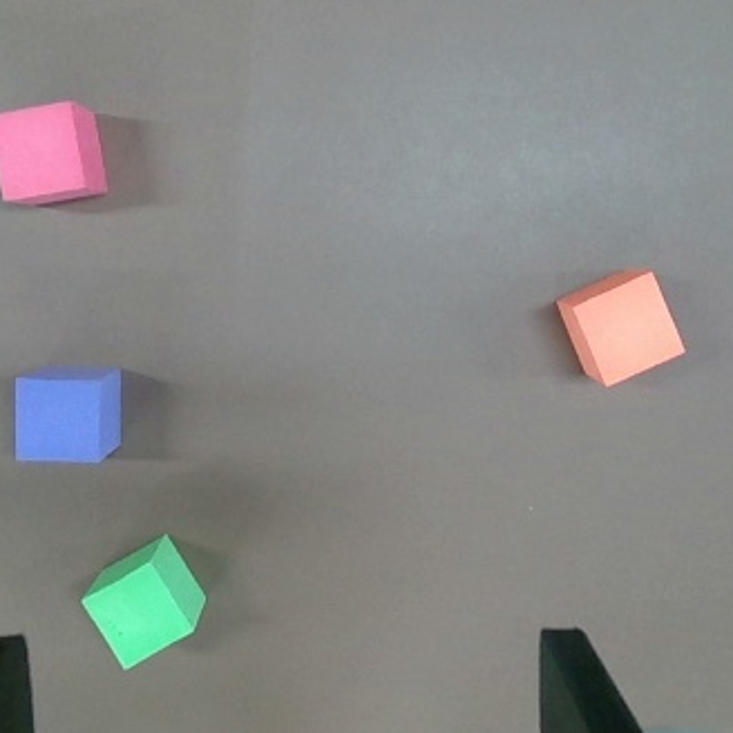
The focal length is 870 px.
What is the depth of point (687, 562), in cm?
67.2
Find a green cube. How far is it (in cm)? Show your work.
Location: (146, 597)
Opposite edges: (100, 629), (192, 574)
Apparent size = sqrt((192 - 100)^2 + (629 - 574)^2) = 107 px
Actual size ≈ 7.7 cm
Distance = focal length * actual size / apparent size = 870 * 7.7 / 107 = 62.6 cm
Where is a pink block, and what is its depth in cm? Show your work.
Location: (48, 144)
Opposite edges: (40, 105), (56, 200)
Apparent size = sqrt((56 - 40)^2 + (200 - 105)^2) = 96 px
Actual size ≈ 6.5 cm
Distance = focal length * actual size / apparent size = 870 * 6.5 / 96 = 58.9 cm
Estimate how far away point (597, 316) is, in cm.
59.4
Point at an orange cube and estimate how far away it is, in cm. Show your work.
Location: (617, 318)
Opposite edges: (601, 280), (640, 373)
Apparent size = sqrt((640 - 601)^2 + (373 - 280)^2) = 101 px
Actual size ≈ 6.9 cm
Distance = focal length * actual size / apparent size = 870 * 6.9 / 101 = 59.4 cm
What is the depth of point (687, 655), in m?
0.68
